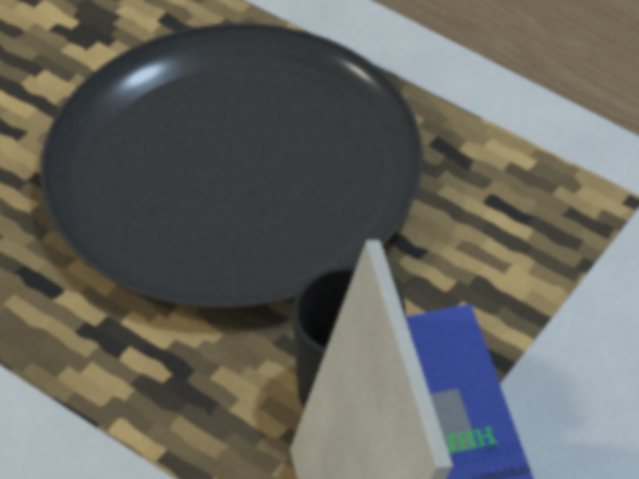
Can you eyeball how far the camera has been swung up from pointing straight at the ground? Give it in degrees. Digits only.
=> 40
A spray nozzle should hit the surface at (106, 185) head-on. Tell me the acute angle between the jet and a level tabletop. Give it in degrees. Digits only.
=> 90
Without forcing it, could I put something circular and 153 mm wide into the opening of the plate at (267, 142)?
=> yep
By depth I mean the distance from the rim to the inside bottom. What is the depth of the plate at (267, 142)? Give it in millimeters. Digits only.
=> 19
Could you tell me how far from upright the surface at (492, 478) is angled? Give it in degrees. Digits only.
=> 90
